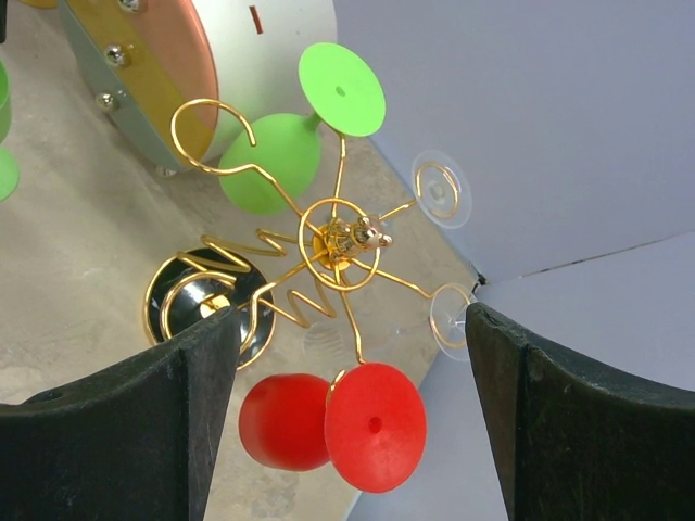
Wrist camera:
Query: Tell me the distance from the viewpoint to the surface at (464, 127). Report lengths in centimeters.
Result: Around 66.9 cm
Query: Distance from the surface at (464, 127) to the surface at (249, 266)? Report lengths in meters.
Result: Around 0.406 m
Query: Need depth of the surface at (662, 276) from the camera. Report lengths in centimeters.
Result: Around 56.4 cm
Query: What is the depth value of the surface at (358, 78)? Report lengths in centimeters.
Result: Around 32.6 cm
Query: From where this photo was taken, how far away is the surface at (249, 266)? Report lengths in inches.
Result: Around 19.5 in
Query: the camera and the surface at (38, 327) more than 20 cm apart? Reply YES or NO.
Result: YES
